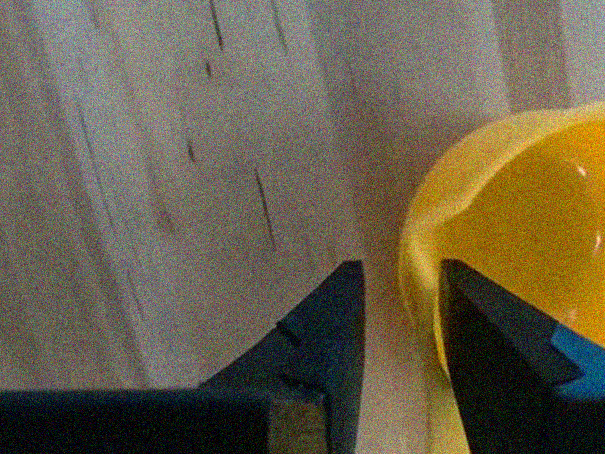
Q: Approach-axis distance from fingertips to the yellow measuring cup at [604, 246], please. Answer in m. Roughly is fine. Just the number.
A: 0.02
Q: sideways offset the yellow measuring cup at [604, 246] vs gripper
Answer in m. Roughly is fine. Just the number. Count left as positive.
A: -0.05
